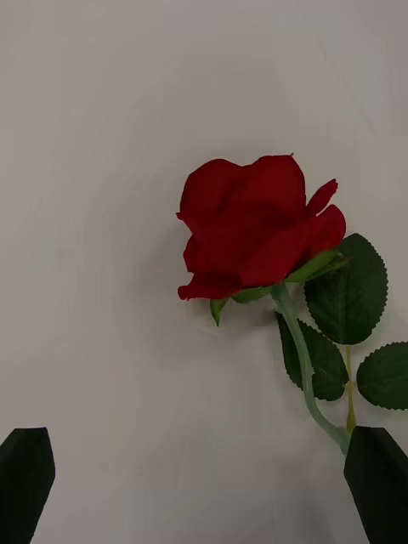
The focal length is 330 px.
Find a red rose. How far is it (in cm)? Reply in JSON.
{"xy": [263, 222], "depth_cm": 14.7}
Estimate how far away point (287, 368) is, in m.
0.19
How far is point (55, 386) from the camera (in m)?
0.18
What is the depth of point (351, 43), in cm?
24.5
